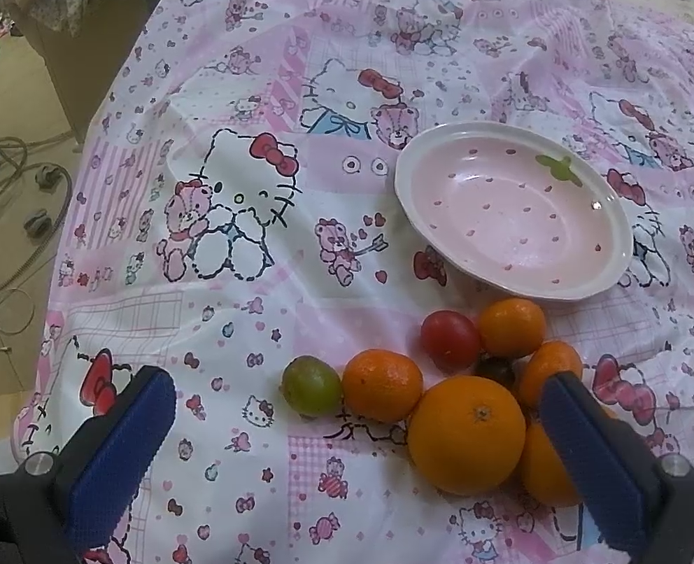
<question>How far does the camera sit from pixel (576, 353)? Round it.</question>
<answer>Pixel (576, 353) appears at a camera distance of 24 centimeters.</answer>
<question>between pixel (215, 489) and pixel (564, 234) which is further from camera</question>
<answer>Comparing how far pixel (215, 489) and pixel (564, 234) are from the camera, the farther is pixel (564, 234).</answer>
<question>Estimate the distance from the camera to pixel (88, 249). Round it.</question>
<answer>The range from the camera to pixel (88, 249) is 30 centimeters.</answer>
<question>Which sits in front relative to the camera, pixel (371, 117) or pixel (380, 201)?</question>
<answer>In this photo, of pixel (371, 117) and pixel (380, 201), the one closer to the camera is pixel (380, 201).</answer>
<question>Depth of pixel (428, 129) from the viewer? Round it.</question>
<answer>By my estimate, pixel (428, 129) is 35 centimeters from the camera.</answer>
<question>If you stretched a string from pixel (428, 129) straight to pixel (564, 234), how long would it be? Round it.</question>
<answer>In the real scene, pixel (428, 129) and pixel (564, 234) are separated by 15 centimeters, point to point.</answer>
